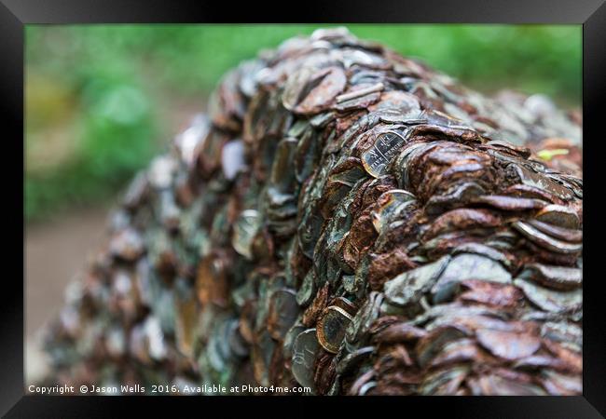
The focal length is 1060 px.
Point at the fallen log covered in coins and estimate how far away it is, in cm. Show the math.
Position in the image: (343, 241)
Endpoints: (75, 282), (582, 204)
Span in the image = √((582 − 75)² + (282 − 204)²) = 513 px
True span ≈ 21.1 cm
Depth = focal length × true span ÷ span in the image = 1060 × 21.1 ÷ 513 = 43.6 cm
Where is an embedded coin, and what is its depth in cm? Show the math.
Position in the image: (305, 357)
Endpoints: (303, 385), (308, 329)
Span in the image = √((308 − 303)² + (385 − 329)²) = 56 px
True span ≈ 2.3 cm
Depth = focal length × true span ÷ span in the image = 1060 × 2.3 ÷ 56 = 43.5 cm
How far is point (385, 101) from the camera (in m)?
0.434
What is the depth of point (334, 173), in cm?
42.0
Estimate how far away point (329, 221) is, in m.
0.422
